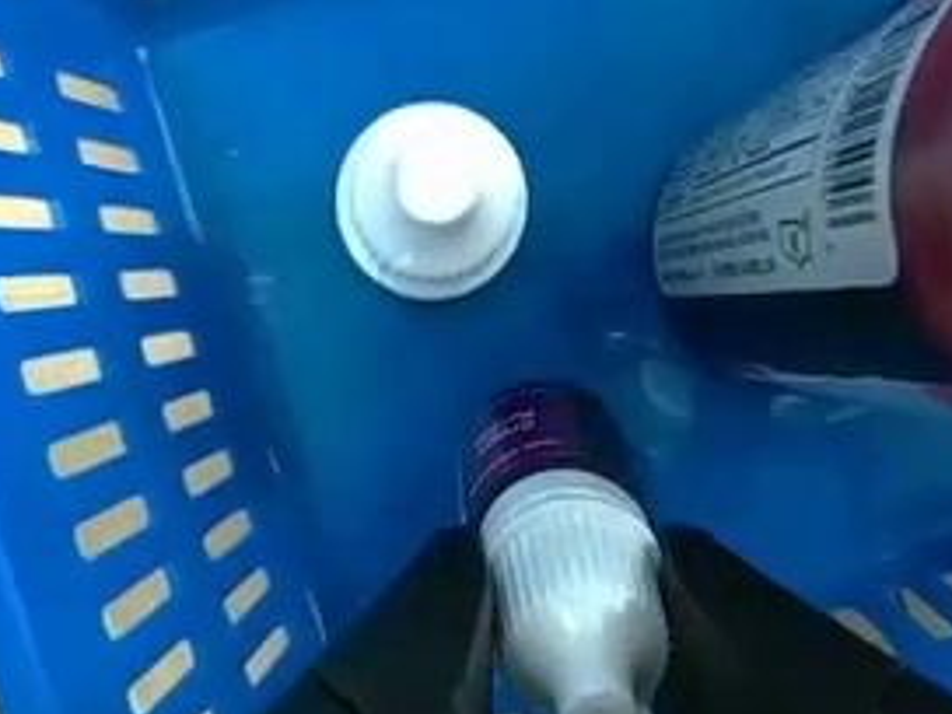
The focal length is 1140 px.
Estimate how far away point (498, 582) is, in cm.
9.7
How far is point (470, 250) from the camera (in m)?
0.131
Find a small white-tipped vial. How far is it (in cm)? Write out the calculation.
Location: (432, 190)
Edges: (432, 103), (432, 299)
Size in the image = 299 - 103 = 196 px
Actual size ≈ 2.2 cm
Depth = focal length × actual size / size in the image = 1140 × 2.2 / 196 = 12.8 cm
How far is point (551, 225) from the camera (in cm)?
13.8
